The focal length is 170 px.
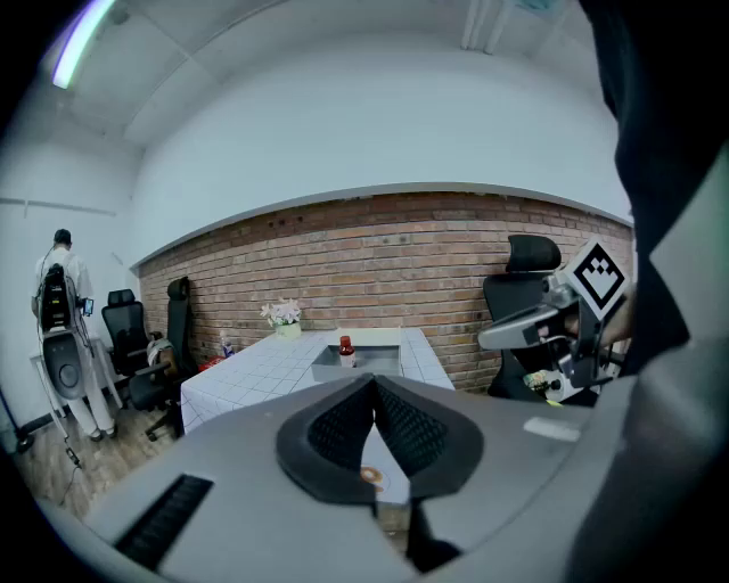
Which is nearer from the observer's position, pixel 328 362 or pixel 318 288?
pixel 328 362

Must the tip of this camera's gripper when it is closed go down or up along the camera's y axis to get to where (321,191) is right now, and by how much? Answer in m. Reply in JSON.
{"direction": "up", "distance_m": 0.507}

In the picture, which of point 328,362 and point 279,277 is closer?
point 328,362

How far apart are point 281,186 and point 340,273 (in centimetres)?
54.0

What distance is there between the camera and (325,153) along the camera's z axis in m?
0.686

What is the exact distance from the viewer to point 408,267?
2.732 feet

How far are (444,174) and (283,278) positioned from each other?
972 mm

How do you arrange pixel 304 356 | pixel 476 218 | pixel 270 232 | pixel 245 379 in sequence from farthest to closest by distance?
pixel 270 232 > pixel 476 218 > pixel 304 356 > pixel 245 379

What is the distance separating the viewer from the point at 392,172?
26.19 inches

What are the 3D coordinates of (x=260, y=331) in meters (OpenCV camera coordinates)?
(-0.663, 0.259, 0.965)

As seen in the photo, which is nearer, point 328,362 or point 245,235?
point 328,362

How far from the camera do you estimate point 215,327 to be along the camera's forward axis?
1.017 metres

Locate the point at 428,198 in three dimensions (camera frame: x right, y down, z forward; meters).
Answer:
(0.321, -0.472, 0.790)

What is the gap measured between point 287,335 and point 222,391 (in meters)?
0.426

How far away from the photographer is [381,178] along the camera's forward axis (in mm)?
674

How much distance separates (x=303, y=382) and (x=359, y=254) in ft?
2.049

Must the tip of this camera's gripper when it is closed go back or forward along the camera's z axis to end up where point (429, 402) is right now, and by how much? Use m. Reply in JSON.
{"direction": "back", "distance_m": 0.043}

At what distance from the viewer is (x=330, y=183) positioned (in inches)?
27.60

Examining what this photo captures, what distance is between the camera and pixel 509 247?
76.2cm

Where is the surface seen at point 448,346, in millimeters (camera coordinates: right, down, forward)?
(441, 301, 847)

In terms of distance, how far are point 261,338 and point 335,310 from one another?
0.543 m

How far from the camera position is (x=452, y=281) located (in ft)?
2.671

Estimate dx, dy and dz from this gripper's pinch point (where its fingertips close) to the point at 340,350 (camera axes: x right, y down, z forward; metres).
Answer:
(-0.084, 0.121, 0.373)

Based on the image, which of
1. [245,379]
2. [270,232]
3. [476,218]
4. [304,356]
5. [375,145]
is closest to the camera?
[245,379]

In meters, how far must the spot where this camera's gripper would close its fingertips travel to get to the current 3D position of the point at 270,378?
0.504

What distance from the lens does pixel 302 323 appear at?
92.1 cm

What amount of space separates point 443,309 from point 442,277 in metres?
0.163
